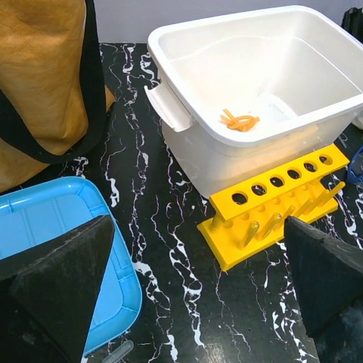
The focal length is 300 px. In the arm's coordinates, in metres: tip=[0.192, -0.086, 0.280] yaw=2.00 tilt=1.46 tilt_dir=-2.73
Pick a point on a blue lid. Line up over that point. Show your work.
Blue lid: pixel (33, 227)
Going straight down, the gripper lands at: (168, 318)
Gap right in the picture ≈ -0.192 m
Gap up in the picture ≈ 0.107 m
Picture right, in the arm's axes = (cos(yaw), sin(yaw)) = (cos(2.00), sin(2.00)) = (-0.416, 0.909)
Picture up, in the arm's axes = (-sin(yaw), cos(yaw)) = (-0.909, -0.416)
Move = gap right × picture right + gap up × picture up = -0.192 × (-0.416, 0.909) + 0.107 × (-0.909, -0.416) = (-0.017, -0.219) m
New position = tip + move = (0.192, -0.086) + (-0.017, -0.219) = (0.175, -0.305) m
Distance to move = √((-0.017)² + (-0.219)²) = 0.220 m
Lined up before the move (within 0.02 m)? 0.220 ≥ 0.02, so no
